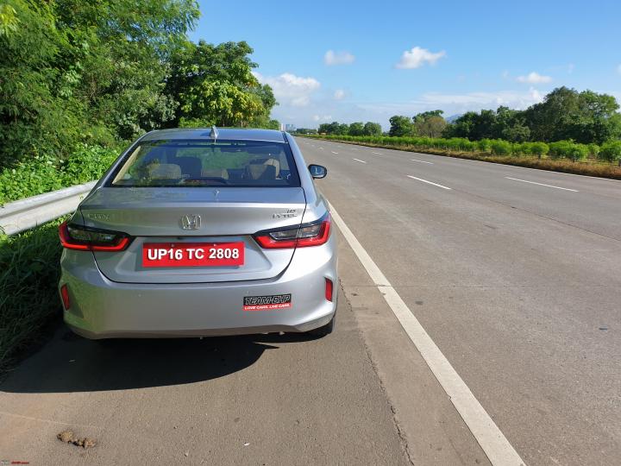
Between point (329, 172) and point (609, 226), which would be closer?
point (609, 226)

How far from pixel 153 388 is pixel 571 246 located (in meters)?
5.83

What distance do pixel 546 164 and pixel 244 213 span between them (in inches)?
963

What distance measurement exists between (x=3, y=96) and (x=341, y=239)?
5.49 metres

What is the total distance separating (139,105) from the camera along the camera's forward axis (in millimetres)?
13875

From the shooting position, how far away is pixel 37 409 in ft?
8.32

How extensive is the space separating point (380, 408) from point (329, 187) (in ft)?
33.4

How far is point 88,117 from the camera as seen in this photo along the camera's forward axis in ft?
35.7

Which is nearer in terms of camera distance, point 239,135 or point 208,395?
point 208,395

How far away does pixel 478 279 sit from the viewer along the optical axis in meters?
4.89

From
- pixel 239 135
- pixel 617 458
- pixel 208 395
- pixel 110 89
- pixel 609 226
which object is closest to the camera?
pixel 617 458

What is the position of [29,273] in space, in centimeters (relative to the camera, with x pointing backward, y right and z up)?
(-379, -228, -33)

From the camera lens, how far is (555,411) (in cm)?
259

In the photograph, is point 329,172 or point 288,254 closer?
point 288,254

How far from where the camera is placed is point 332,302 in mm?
2877

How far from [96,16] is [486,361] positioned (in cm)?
925

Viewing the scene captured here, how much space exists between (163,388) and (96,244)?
3.07 ft

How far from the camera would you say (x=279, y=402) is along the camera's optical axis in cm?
263

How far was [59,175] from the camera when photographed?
773 cm

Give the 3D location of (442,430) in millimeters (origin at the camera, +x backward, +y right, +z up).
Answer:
(-2398, 683, -1016)

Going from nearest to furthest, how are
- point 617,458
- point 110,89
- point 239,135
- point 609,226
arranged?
point 617,458 → point 239,135 → point 609,226 → point 110,89

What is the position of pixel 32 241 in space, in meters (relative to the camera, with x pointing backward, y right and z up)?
(-4.39, -2.63, -0.08)

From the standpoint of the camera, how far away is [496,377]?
2.93m
